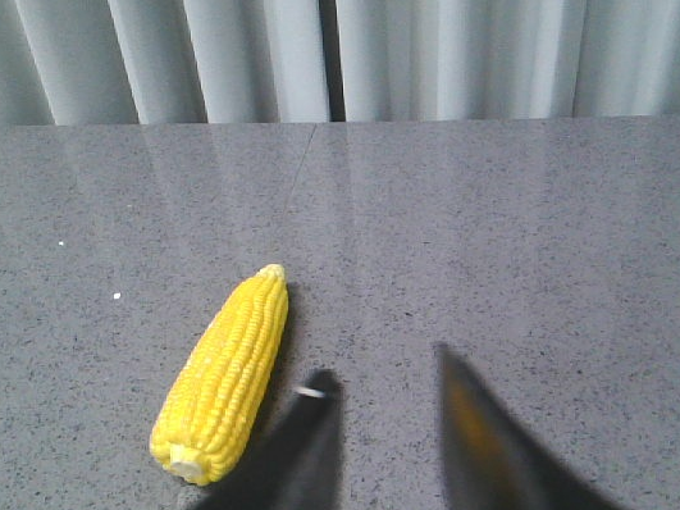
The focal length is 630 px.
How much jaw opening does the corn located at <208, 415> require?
5 centimetres

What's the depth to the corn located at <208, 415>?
34 centimetres

